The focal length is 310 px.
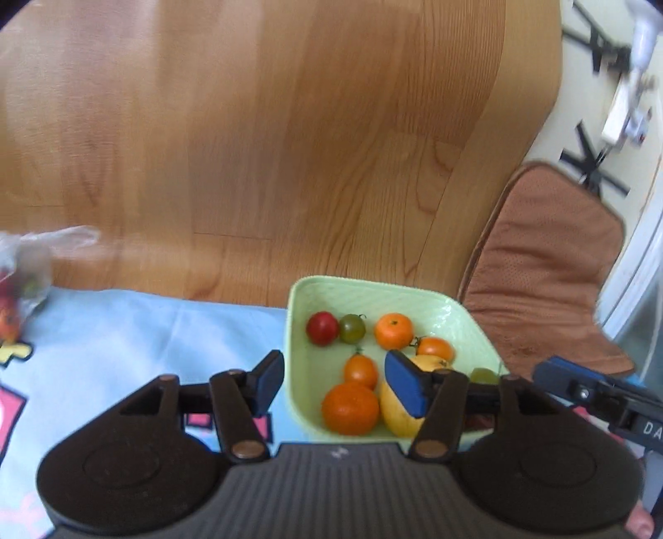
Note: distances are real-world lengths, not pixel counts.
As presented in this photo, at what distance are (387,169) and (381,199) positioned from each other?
35mm

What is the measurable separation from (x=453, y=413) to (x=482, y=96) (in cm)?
29.7

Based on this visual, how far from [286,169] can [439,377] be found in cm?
24.3

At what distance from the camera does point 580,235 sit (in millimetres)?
361

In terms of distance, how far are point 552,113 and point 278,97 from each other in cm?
32.6

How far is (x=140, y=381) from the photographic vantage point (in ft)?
0.631

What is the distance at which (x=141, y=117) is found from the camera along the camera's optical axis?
0.218 m

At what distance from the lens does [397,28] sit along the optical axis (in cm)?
19.7

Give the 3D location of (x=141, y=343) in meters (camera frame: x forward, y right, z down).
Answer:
(0.222, -0.170, 0.050)

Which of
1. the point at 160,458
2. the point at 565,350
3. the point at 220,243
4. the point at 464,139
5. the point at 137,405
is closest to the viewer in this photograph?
the point at 160,458

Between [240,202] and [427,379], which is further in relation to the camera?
[240,202]

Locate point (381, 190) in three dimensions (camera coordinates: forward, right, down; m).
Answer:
(0.310, 0.044, -0.098)

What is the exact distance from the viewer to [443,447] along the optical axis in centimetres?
6.0

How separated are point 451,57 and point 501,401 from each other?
11.23 inches

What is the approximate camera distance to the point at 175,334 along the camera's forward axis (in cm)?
24.2

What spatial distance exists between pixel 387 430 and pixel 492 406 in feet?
0.445

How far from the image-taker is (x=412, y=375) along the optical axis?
0.354 ft

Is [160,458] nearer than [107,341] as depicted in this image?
Yes

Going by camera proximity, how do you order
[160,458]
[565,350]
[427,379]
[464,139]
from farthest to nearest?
[565,350], [464,139], [427,379], [160,458]

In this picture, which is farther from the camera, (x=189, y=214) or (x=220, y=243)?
(x=220, y=243)

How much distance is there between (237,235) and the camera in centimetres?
31.7

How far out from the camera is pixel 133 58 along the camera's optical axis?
179 millimetres

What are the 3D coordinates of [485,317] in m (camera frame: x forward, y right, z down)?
(0.378, 0.194, 0.043)
